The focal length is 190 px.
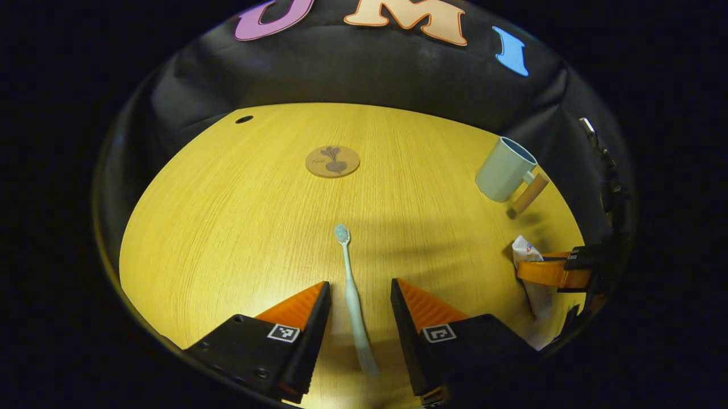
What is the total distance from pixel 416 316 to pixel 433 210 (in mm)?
166

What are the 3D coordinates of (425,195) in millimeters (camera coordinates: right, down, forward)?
(85, -24, 242)

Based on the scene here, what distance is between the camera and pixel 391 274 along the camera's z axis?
0.166 metres

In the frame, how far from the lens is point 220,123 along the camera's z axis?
0.362m

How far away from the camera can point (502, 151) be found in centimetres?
19.9

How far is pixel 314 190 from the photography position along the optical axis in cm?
22.7

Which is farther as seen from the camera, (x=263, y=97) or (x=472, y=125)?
(x=472, y=125)

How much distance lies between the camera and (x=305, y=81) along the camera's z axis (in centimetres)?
38.4

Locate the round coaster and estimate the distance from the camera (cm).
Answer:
(333, 162), 26.4 cm

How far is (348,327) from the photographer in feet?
0.419

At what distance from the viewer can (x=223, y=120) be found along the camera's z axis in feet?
1.236

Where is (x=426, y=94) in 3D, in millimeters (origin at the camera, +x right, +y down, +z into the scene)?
(188, -393, 417)

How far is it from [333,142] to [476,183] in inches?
10.58

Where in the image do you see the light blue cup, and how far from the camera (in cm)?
(503, 169), 20.9 cm

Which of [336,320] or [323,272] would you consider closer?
[336,320]

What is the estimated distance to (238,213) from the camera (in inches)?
7.40

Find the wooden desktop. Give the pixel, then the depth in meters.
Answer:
(227, 227), 0.174 meters

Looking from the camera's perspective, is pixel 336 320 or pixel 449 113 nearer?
pixel 336 320

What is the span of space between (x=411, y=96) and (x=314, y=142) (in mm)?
359

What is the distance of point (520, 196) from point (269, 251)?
0.335 m

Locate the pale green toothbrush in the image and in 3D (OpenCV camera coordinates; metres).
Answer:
[351,295], at (-0.010, 0.083, 0.141)
